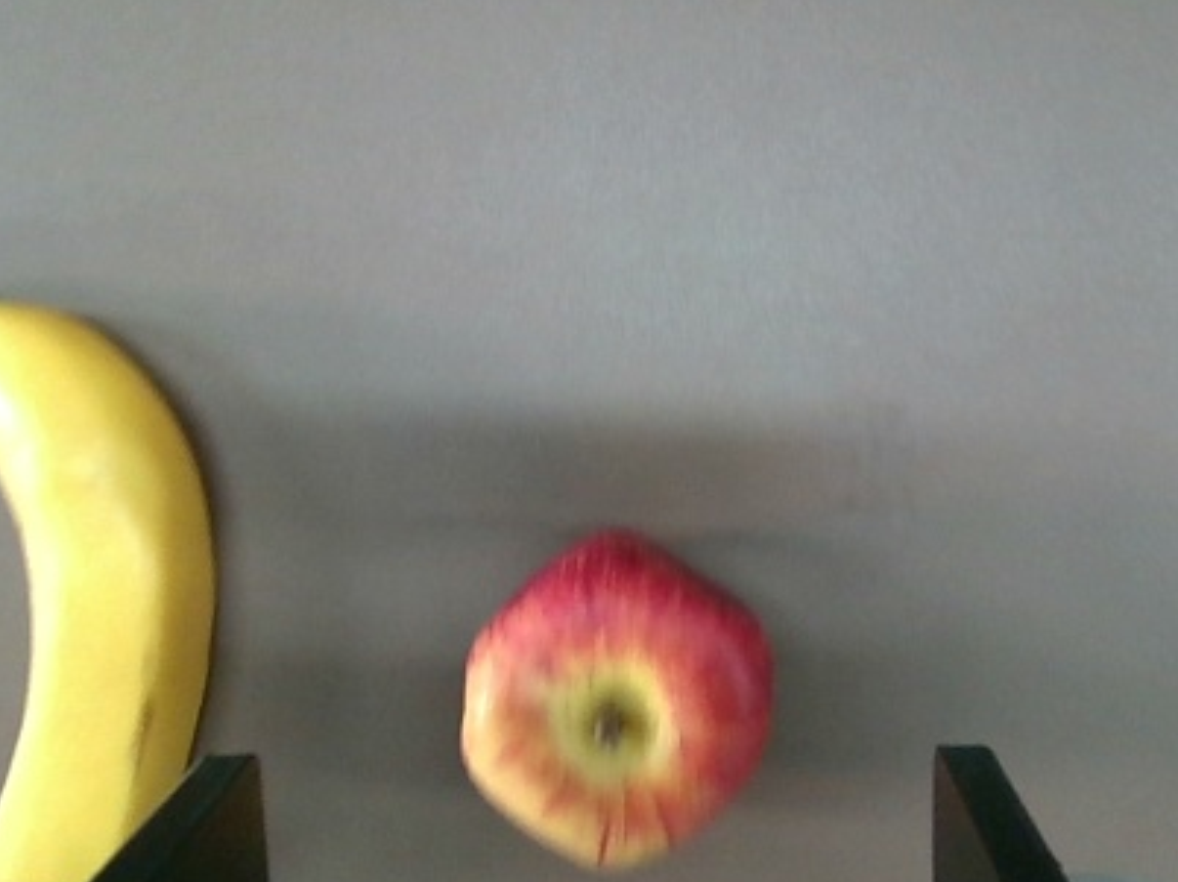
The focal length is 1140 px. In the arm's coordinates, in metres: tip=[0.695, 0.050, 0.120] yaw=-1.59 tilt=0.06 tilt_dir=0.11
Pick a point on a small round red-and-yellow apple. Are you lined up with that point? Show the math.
Small round red-and-yellow apple: at (616, 695)
Spot straight below the gripper: (636, 610)
Offset right in the image ≈ -0.005 m
Offset up in the image ≈ -0.019 m
Image right, in the arm's axes = (cos(yaw), sin(yaw)) = (cos(-1.59), sin(-1.59)) = (-0.019, -1.000)
Image up, in the arm's axes = (-sin(yaw), cos(yaw)) = (1.000, -0.019)
Move = offset right × image right + offset up × image up = -0.005 × (-0.019, -1.000) + (-0.019) × (1.000, -0.019) = (-0.019, 0.005) m
Goal = tip + move = (0.695, 0.050) + (-0.019, 0.005) = (0.676, 0.055) m
Distance to move = √((-0.019)² + 0.005²) = 0.01965 m
Lined up (within 0.02 m)? 0.01965 < 0.02, so yes
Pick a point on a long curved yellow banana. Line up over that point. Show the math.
Long curved yellow banana: at (77, 602)
Spot straight below the gripper: (636, 610)
Offset right in the image ≈ -0.132 m
Offset up in the image ≈ 0.001 m
Image right, in the arm's axes = (cos(yaw), sin(yaw)) = (cos(-1.59), sin(-1.59)) = (-0.019, -1.000)
Image up, in the arm's axes = (-sin(yaw), cos(yaw)) = (1.000, -0.019)
Move = offset right × image right + offset up × image up = -0.132 × (-0.019, -1.000) + 0.001 × (1.000, -0.019) = (0.004, 0.132) m
Goal = tip + move = (0.695, 0.050) + (0.004, 0.132) = (0.699, 0.182) m
Distance to move = √(0.004² + 0.132²) = 0.132 m
Lined up before the move (within 0.02 m)? 0.132 ≥ 0.02, so no
